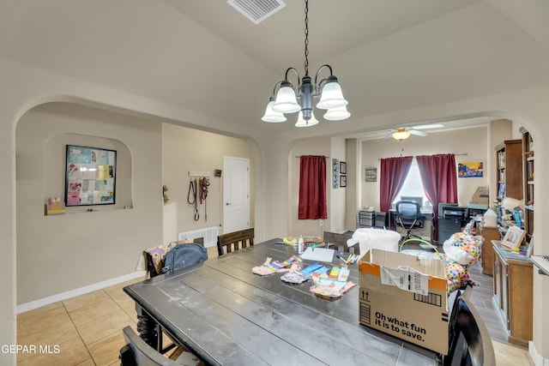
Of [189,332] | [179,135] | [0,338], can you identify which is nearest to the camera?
[189,332]

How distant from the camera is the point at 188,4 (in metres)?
1.63

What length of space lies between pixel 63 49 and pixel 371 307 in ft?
8.01

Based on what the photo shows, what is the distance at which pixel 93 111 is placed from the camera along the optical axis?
2.99 m

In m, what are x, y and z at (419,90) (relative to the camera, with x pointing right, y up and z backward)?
(1.39, 0.89, -2.23)

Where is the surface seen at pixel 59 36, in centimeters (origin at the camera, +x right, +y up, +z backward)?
(-141, 96, -153)

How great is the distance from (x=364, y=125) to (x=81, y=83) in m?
2.76

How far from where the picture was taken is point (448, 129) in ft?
17.3

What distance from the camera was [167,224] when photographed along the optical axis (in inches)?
159

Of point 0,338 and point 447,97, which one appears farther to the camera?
point 447,97

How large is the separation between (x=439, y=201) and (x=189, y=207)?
5560mm

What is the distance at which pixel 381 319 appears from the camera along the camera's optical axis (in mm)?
1032

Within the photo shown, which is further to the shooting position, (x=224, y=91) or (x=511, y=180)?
(x=511, y=180)

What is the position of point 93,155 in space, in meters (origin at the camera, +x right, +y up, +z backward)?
(-2.38, 0.36, -3.05)

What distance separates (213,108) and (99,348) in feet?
8.29

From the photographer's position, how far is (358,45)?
202 centimetres

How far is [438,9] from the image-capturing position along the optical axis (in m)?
1.61

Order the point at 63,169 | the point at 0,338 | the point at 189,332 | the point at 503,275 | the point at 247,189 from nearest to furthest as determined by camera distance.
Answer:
the point at 189,332 < the point at 0,338 < the point at 503,275 < the point at 63,169 < the point at 247,189

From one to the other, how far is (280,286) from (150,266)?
108 centimetres

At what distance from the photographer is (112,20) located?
5.16 ft

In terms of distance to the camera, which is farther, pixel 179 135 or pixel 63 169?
pixel 179 135

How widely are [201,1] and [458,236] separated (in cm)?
260

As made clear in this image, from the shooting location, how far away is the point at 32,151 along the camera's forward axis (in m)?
2.56
